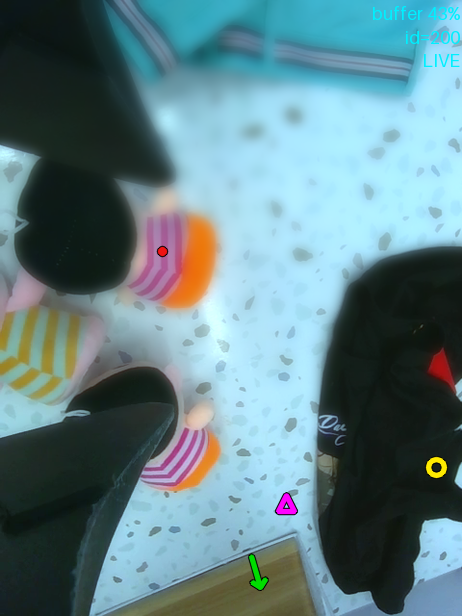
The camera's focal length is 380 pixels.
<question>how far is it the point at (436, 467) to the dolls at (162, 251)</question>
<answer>18.2 in.</answer>
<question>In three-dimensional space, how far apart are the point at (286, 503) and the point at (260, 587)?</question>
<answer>5.5 in.</answer>
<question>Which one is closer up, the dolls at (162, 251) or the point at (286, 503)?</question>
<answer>The dolls at (162, 251).</answer>
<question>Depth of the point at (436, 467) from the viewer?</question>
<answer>19.7 in.</answer>
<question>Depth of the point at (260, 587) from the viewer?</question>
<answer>21.3 in.</answer>
